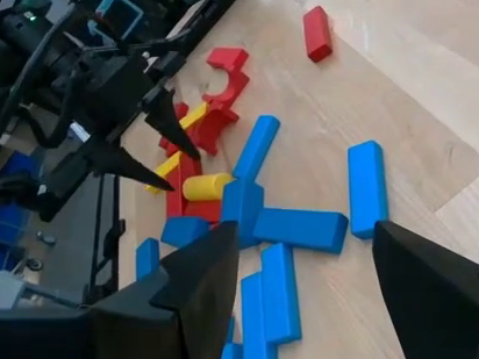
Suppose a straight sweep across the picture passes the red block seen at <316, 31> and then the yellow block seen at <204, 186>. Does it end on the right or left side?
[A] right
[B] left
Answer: [B]
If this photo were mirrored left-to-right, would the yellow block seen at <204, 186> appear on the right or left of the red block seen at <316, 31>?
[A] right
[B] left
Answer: [A]
